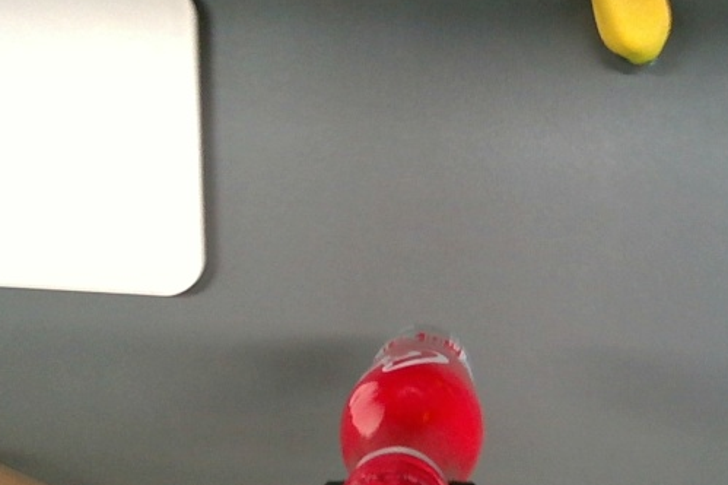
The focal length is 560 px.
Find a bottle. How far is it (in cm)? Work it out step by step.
Pixel: (412, 428)
Edge pixels: (341, 433), (465, 479)
Apparent size = sqrt((465 - 341)^2 + (479 - 433)^2) = 132 px
Physical size ≈ 4.2 cm
Distance = focal length * physical size / apparent size = 560 * 4.2 / 132 = 17.8 cm
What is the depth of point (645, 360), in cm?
47.9
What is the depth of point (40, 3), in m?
0.444
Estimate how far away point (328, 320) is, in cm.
48.2
